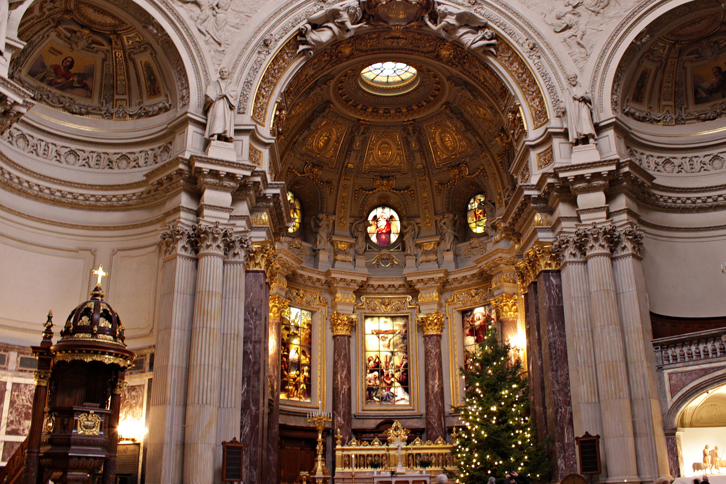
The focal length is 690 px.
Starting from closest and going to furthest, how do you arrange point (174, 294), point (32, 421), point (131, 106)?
point (32, 421), point (174, 294), point (131, 106)

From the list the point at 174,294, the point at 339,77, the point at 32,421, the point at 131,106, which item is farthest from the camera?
the point at 339,77

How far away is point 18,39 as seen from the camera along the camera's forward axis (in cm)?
1874

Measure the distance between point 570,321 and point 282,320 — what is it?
11.4 metres

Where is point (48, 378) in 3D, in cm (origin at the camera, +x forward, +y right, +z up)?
(1566, -699, -304)

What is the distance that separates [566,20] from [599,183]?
5.98 m

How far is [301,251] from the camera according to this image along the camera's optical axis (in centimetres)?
2875

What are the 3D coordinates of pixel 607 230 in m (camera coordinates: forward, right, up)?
(18.92, 6.75, 0.32)

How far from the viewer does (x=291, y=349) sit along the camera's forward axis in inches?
1053

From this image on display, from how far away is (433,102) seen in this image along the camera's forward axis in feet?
91.1

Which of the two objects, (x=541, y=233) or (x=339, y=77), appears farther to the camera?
(x=339, y=77)

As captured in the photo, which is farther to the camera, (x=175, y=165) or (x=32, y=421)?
(x=175, y=165)

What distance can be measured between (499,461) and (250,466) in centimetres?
657

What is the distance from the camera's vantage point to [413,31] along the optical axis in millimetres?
23419

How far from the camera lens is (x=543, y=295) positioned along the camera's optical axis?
20.0 meters

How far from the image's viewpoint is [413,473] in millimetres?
21413

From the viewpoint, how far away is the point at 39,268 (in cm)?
1936

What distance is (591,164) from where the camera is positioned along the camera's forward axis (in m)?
19.2

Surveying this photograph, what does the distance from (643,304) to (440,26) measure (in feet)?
35.9

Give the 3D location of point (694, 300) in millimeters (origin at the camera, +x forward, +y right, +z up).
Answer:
(20315, 9832, -1744)

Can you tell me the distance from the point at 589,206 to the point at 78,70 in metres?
15.8

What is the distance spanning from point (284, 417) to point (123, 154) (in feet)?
35.9

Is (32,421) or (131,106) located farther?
(131,106)
